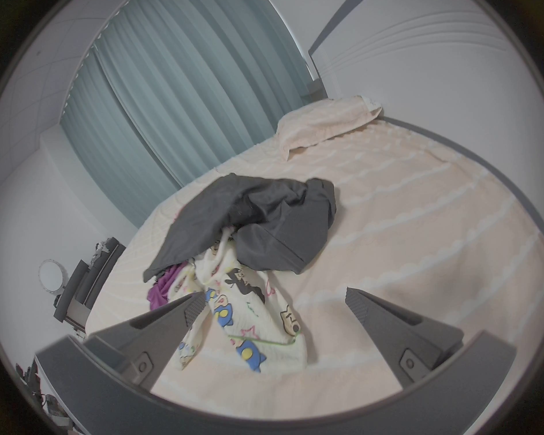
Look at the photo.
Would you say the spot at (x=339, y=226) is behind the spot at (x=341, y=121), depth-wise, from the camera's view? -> No.
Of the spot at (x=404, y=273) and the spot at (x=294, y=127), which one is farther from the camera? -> The spot at (x=294, y=127).
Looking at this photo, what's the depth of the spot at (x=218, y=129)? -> 124.2 centimeters.
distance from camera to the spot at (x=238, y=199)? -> 24.9 centimeters.
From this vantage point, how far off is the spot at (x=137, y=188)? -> 161.4 centimeters.
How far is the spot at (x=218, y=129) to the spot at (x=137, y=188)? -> 146.1 centimeters.
